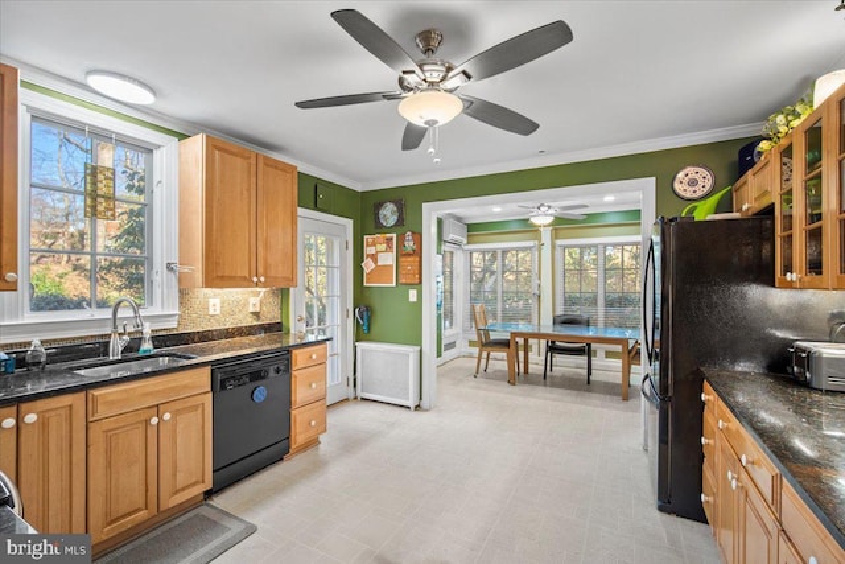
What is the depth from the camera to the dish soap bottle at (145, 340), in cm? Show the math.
Opposite edges: (149, 323), (145, 354)
Actual size parallel to the image plane ≈ 19.6 cm
Size in pixels = √((149 - 145)² + (354 - 323)²) = 31 px
Focal length ≈ 390 px
Depth = focal length × actual size / size in pixels = 390 × 19.6 / 31 = 246.6 cm
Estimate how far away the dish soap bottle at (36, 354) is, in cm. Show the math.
Opposite edges: (36, 339), (36, 369)
Actual size parallel to the image plane ≈ 15.6 cm
Size in pixels = 369 - 339 = 30 px
Depth = focal length × actual size / size in pixels = 390 × 15.6 / 30 = 202.8 cm
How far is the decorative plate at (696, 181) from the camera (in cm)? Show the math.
Opposite edges: (671, 183), (715, 183)
Actual size parallel to the image plane ≈ 33.3 cm
Size in pixels = 715 - 671 = 44 px
Depth = focal length × actual size / size in pixels = 390 × 33.3 / 44 = 295.2 cm
